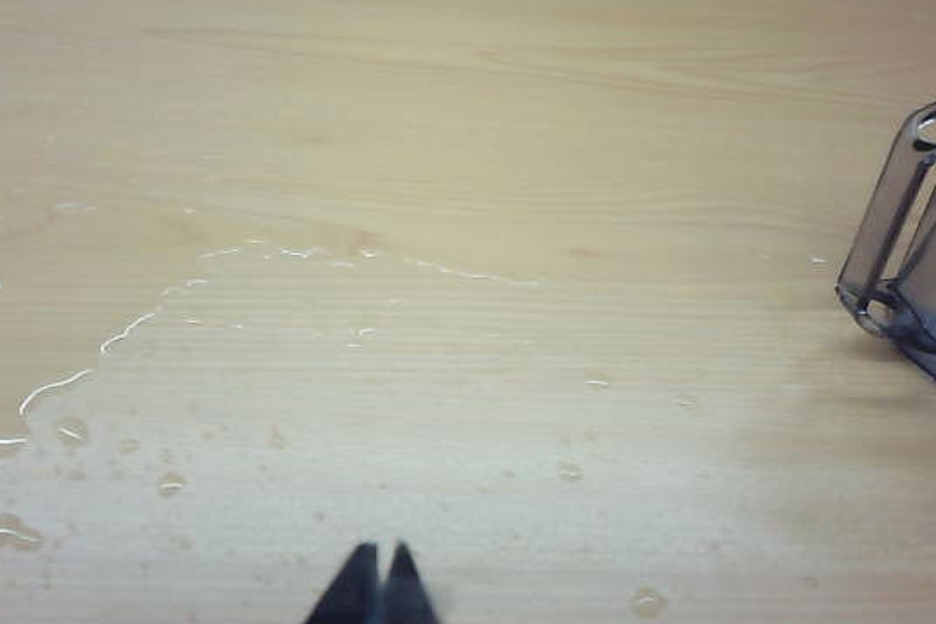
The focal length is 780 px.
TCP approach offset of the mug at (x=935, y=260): 18.1 cm
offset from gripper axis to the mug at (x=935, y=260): 17.5 cm to the right and 5.6 cm down
